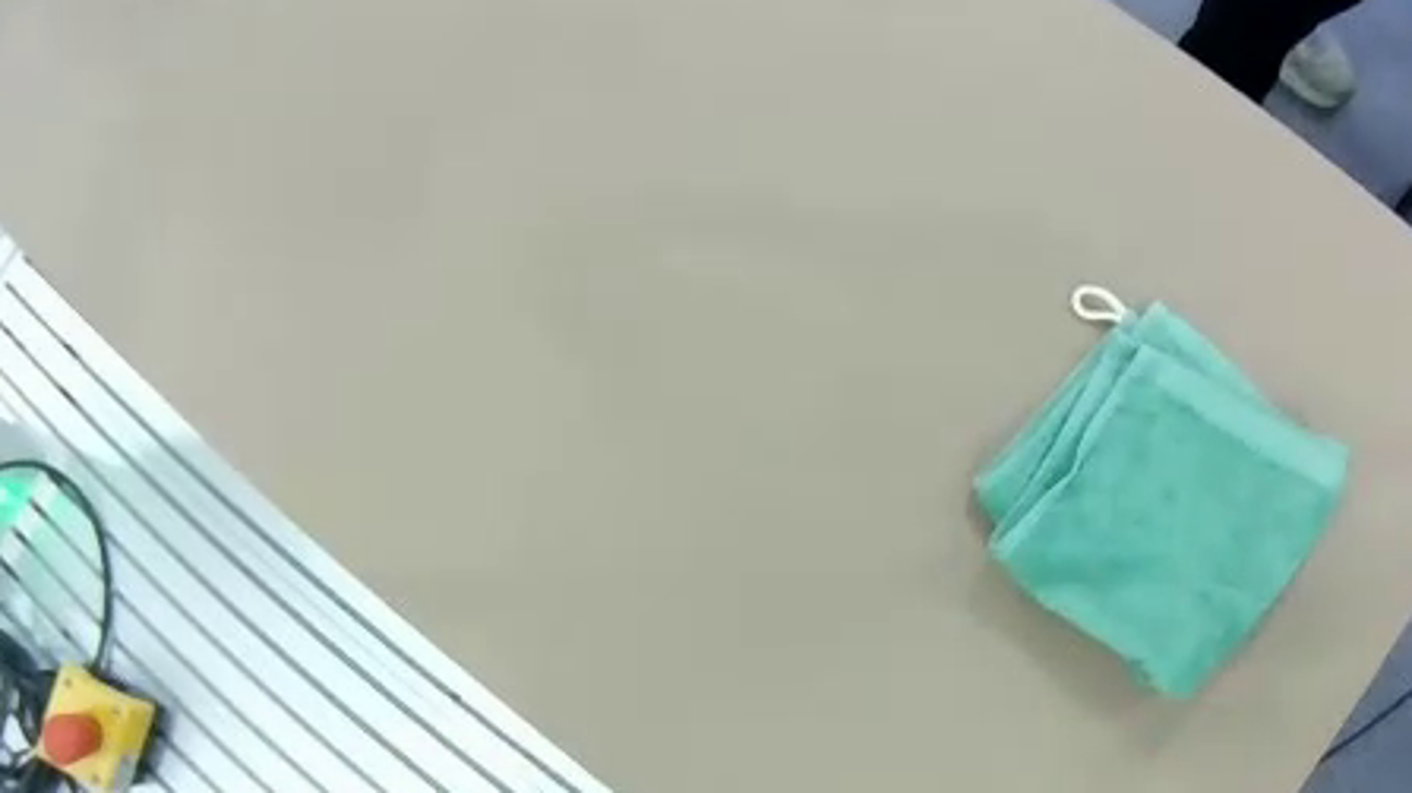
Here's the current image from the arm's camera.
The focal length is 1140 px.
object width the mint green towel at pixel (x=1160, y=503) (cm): 17.5
